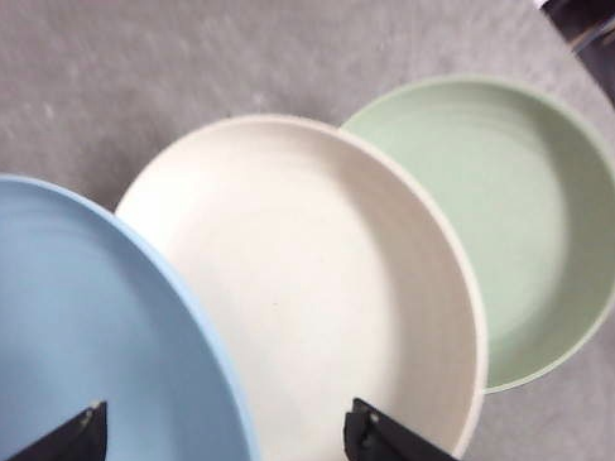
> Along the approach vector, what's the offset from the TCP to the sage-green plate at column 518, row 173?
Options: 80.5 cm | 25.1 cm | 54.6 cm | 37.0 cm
25.1 cm
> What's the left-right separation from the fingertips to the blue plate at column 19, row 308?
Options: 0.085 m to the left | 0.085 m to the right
0.085 m to the left
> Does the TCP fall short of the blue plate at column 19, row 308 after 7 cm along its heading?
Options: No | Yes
Yes
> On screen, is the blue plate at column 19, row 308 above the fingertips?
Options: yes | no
yes
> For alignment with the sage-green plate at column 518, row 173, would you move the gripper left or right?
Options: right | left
right
